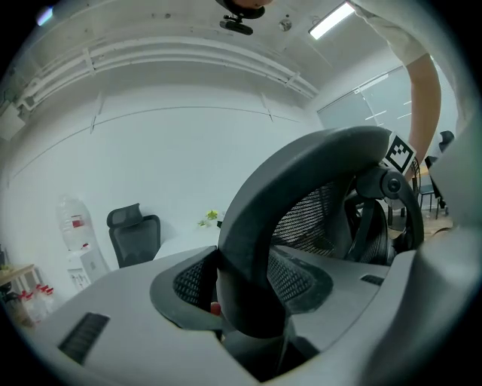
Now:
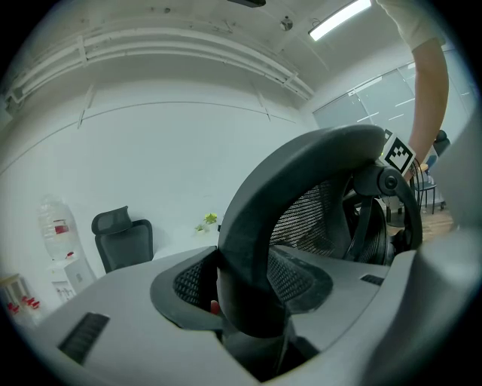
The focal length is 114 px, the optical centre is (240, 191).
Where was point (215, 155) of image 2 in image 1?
[218, 157]
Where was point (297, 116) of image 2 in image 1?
[302, 115]
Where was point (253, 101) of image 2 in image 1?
[256, 102]
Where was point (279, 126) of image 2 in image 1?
[281, 126]
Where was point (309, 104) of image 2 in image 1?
[314, 103]
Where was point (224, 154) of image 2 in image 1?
[226, 156]
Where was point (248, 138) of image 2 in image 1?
[250, 139]
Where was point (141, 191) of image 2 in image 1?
[151, 189]
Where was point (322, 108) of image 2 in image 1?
[327, 107]
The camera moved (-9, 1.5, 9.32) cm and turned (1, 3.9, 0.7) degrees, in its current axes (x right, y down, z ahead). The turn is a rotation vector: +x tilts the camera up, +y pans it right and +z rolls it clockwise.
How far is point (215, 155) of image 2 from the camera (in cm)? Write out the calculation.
Match in image 1: (218, 157)
Lens distortion: small
With the camera's turn undone = (218, 157) rotated by (-1, -3.9, -0.7) degrees = (210, 159)
Disparity in x = 210 - 215 = -5 px, too small to triangulate
Depth by eye ≈ 127.9 cm
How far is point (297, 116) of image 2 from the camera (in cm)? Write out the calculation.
Match in image 1: (302, 115)
Lens distortion: too large to triangulate
Depth by eye ≈ 257.9 cm
